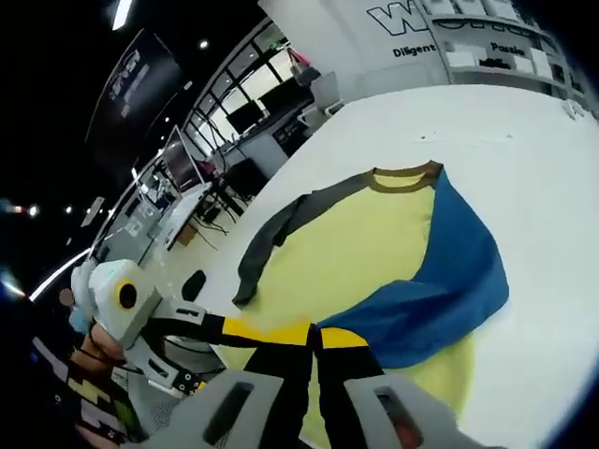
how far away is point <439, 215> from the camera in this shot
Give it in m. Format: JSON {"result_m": 0.23}
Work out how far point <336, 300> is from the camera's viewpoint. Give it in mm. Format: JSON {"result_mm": 241}
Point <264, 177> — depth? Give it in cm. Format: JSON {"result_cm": 248}
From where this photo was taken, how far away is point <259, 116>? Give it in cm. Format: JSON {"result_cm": 254}
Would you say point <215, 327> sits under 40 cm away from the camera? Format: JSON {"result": true}
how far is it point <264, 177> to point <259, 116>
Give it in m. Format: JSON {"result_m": 1.05}
